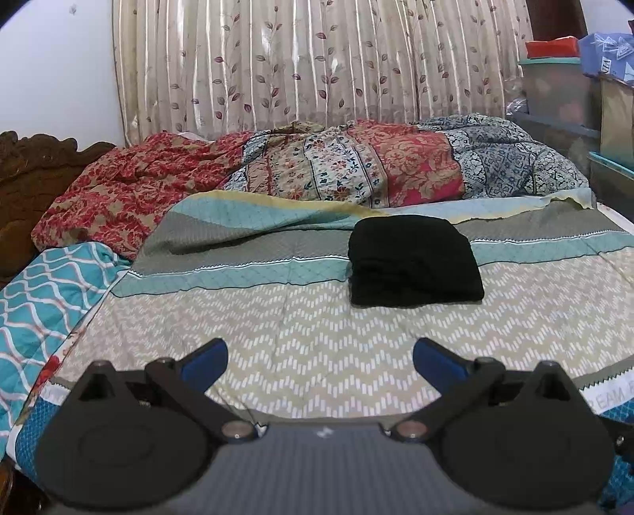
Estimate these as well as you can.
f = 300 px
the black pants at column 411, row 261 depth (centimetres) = 43.3
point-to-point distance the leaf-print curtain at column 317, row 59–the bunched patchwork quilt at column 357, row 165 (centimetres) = 76.6
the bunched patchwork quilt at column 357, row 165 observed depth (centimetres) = 70.1
